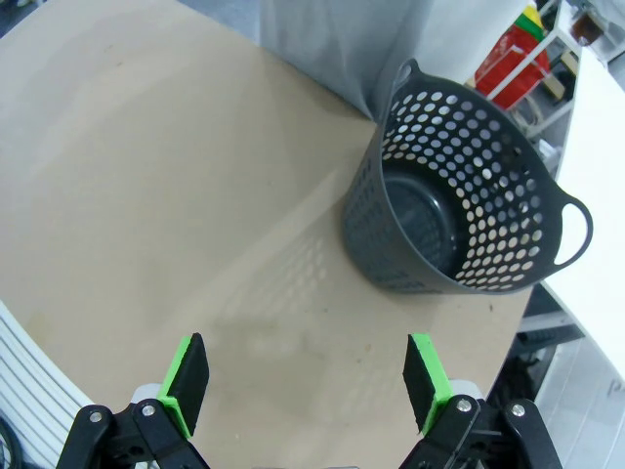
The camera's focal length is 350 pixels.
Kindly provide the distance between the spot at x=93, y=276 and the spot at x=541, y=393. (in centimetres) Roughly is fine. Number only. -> 190
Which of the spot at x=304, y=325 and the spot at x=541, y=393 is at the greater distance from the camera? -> spot at x=541, y=393
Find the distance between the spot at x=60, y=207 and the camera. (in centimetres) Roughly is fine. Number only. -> 42
